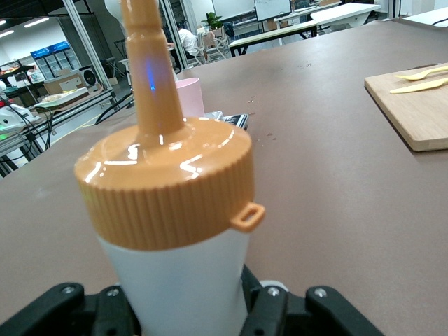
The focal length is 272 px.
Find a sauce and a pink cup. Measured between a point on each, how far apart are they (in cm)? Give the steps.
Sauce: at (172, 231), depth ~ 6.7 cm
Pink cup: at (188, 97), depth ~ 49.1 cm
Offset across the image ~ 15.6 cm
Depth offset = 49.1 - 6.7 = 42.4 cm
Distance = sqrt(offset across the image**2 + depth offset**2) = sqrt(15.6**2 + 42.4**2) = 45.2 cm
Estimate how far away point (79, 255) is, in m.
0.34
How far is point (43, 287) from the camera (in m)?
0.30
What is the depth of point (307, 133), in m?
0.47
